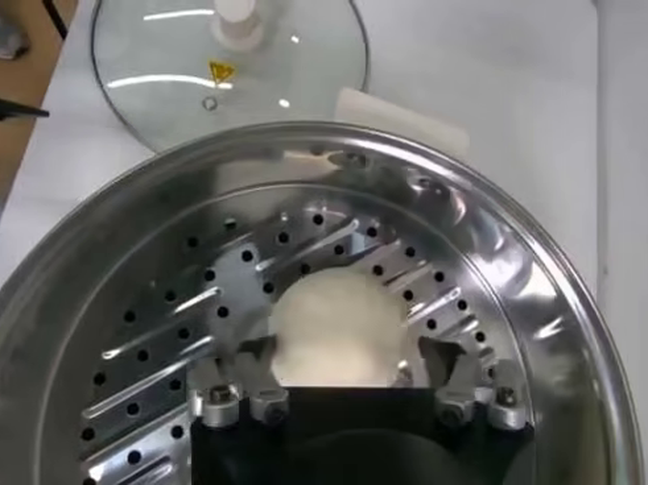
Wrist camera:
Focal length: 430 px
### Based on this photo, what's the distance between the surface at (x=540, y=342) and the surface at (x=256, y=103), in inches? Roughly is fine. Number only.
14

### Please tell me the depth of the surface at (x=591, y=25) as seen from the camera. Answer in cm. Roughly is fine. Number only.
55

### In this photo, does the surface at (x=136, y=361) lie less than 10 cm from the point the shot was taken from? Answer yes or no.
No

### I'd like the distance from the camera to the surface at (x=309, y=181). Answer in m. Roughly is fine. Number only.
0.26

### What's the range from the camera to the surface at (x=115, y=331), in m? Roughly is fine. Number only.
0.24

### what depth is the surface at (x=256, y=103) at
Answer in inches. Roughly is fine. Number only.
18

